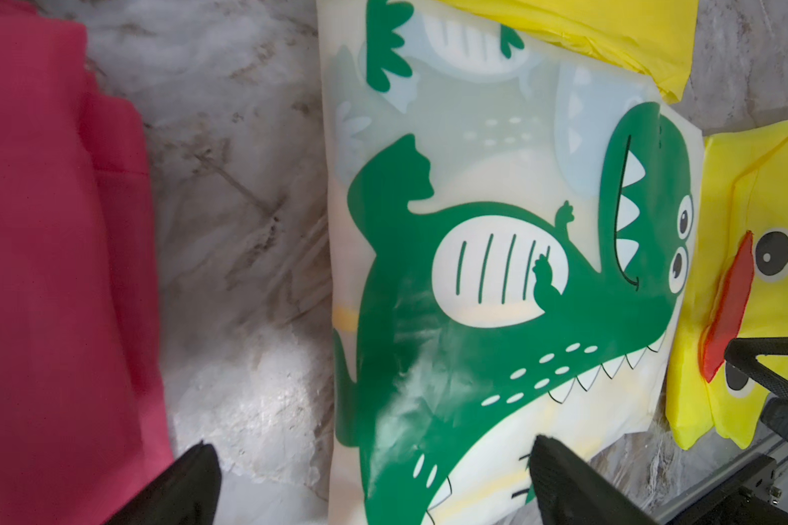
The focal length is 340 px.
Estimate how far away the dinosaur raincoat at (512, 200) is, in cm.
14.0
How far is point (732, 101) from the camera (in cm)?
27.4
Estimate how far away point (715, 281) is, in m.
0.268
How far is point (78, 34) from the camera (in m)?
0.084
